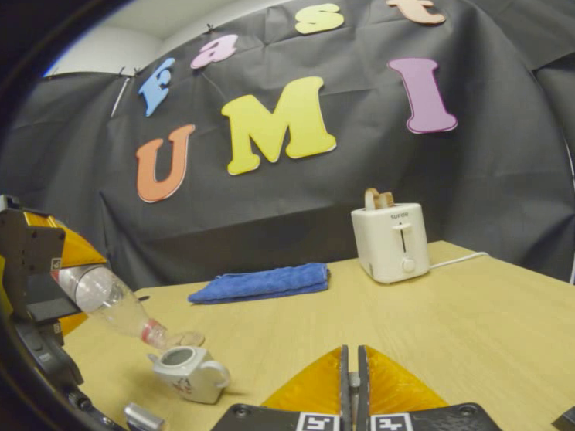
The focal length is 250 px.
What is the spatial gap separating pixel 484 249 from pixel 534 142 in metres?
0.473

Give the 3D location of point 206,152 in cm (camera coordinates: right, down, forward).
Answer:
(-31.6, -27.8, 91.9)

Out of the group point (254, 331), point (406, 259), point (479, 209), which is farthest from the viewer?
point (479, 209)

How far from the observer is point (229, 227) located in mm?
868

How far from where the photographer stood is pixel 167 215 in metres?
0.953

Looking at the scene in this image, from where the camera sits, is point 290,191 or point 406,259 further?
point 290,191

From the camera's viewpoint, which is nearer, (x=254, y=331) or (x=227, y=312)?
(x=254, y=331)

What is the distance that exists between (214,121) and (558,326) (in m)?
1.142

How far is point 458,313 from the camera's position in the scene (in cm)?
27.8

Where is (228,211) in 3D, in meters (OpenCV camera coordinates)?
(-0.207, -0.023, 0.875)

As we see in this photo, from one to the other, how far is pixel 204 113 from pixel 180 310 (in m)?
0.822

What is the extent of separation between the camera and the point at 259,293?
0.573 meters

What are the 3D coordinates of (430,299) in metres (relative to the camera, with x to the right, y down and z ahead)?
(0.240, 0.157, 0.358)

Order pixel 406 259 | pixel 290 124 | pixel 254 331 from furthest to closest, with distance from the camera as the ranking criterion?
1. pixel 290 124
2. pixel 406 259
3. pixel 254 331

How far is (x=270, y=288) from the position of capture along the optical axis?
1.865ft

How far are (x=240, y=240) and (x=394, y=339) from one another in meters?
0.669

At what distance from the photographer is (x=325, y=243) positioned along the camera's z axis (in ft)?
2.560

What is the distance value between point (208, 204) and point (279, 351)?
70.8 cm

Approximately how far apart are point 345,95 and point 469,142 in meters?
0.431

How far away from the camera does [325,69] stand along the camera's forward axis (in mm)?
775

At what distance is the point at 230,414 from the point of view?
0.201ft

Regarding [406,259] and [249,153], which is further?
[249,153]

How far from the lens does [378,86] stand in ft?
2.316
